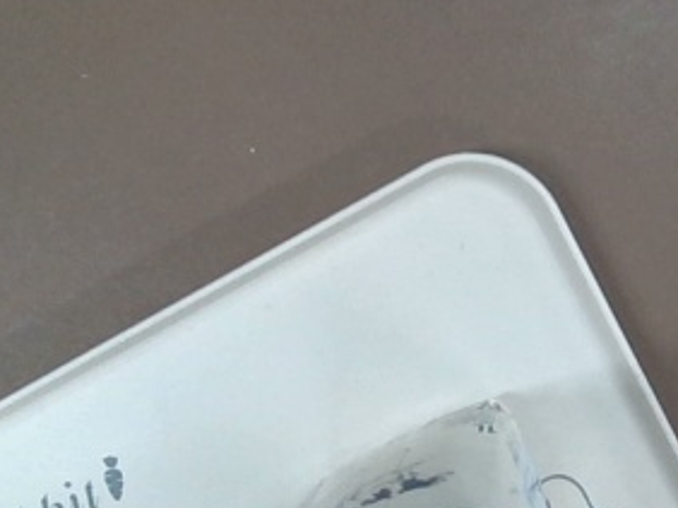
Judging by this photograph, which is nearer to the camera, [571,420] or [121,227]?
[571,420]

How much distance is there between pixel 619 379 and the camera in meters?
0.319

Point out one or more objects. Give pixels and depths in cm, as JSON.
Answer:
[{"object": "tray", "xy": [186, 415], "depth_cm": 34.5}]

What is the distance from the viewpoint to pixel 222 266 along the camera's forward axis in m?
0.345

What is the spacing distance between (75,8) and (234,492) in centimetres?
17.9

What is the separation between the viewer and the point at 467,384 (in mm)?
328

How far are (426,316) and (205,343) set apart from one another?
8.0 centimetres

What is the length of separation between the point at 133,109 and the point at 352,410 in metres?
0.131

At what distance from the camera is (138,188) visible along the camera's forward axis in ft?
1.147

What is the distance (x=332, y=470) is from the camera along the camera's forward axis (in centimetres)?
33.6

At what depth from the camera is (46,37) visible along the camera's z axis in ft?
1.162

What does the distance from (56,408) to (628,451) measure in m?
0.209

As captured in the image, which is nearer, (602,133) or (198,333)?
(602,133)

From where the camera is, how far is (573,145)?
0.324 meters

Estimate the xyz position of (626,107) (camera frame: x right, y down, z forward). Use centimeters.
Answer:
(10.0, -5.1, 32.1)

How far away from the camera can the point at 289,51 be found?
1.115 ft

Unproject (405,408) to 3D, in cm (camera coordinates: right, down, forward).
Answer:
(2.4, 5.5, 33.2)
